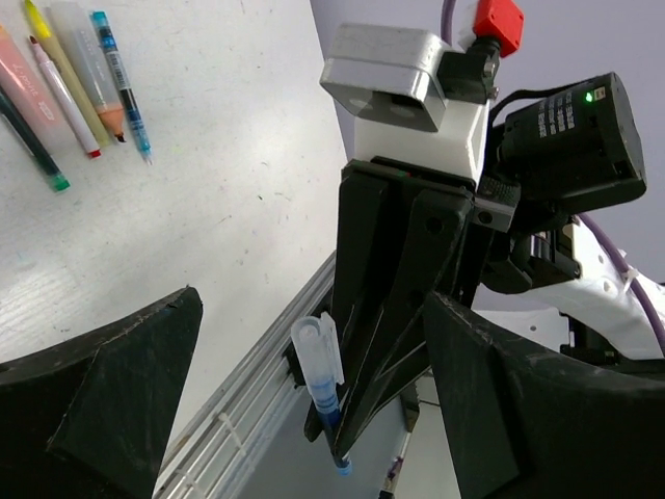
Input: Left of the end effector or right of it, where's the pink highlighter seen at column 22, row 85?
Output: Left
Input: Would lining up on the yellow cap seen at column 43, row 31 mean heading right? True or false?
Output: False
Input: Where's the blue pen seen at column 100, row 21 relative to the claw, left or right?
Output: Left
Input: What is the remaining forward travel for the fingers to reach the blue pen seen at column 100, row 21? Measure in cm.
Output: 26.7 centimetres
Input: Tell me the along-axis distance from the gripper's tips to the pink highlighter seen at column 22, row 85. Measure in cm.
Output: 17.3 centimetres
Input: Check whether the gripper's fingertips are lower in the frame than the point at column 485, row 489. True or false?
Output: False
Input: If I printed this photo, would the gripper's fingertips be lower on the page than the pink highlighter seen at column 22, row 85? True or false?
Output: True
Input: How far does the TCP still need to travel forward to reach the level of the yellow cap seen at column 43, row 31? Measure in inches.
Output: 8.7 inches
